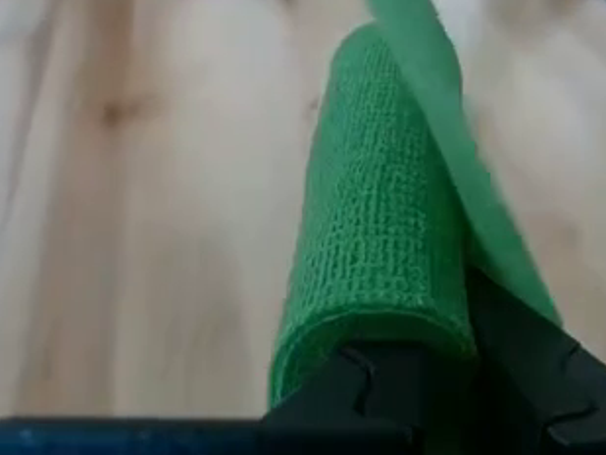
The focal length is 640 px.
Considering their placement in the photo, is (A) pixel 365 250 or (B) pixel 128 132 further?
(B) pixel 128 132

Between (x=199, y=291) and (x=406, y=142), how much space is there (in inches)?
5.67

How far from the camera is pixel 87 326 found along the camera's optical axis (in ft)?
0.747

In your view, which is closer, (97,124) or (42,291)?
(42,291)

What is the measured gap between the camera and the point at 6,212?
0.269 meters

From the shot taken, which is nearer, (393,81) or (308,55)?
(393,81)

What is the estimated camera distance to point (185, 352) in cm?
21.9

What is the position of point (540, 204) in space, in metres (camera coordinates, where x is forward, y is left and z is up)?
(0.267, -0.103, 0.010)

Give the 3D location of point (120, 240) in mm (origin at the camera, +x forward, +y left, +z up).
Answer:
(257, 70, -4)

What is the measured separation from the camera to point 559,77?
342 millimetres

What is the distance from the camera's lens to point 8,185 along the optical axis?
282mm

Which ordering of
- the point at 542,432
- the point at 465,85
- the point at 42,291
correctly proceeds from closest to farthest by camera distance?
the point at 542,432 < the point at 42,291 < the point at 465,85

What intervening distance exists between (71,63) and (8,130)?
0.205ft

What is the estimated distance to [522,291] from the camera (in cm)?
9.3

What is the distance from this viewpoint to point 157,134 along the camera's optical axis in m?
0.307

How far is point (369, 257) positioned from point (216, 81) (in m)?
0.272

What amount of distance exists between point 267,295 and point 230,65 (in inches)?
6.50

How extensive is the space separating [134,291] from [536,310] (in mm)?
181

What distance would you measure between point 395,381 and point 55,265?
20.8cm

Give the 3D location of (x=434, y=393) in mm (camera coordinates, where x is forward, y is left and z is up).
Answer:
(79, -17, -21)

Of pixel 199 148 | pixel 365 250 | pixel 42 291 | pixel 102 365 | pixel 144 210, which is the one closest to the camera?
pixel 365 250

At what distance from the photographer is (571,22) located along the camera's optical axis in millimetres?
390

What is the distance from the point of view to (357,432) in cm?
3.5
